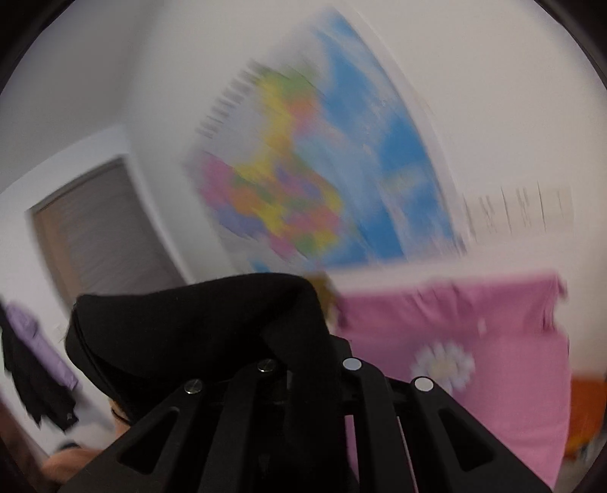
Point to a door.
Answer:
(95, 235)

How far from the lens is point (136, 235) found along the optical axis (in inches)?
54.41

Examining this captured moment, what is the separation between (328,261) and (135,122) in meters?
1.490

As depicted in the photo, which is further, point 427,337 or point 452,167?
point 427,337

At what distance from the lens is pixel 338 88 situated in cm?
39.9

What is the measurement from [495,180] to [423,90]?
21.3 cm

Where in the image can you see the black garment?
[197, 322]

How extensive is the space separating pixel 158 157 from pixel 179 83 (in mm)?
501

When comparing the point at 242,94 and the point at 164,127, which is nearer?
the point at 242,94

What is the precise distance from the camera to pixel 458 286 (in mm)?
462

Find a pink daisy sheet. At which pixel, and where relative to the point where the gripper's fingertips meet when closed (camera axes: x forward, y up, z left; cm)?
(493, 341), offset (21.2, -13.3, -38.3)

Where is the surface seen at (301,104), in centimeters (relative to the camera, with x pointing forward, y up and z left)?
(46.9, 36.4, 0.9)

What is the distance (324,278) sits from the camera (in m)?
0.744

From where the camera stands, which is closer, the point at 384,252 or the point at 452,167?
the point at 452,167

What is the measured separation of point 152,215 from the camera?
1.478m

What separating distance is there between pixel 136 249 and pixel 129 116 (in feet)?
3.187

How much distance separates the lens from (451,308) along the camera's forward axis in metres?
0.481

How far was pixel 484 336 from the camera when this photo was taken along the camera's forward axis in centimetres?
40.2

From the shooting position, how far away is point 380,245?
22.00 inches

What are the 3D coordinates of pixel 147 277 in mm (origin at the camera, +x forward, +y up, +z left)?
(1400, -131, 1130)
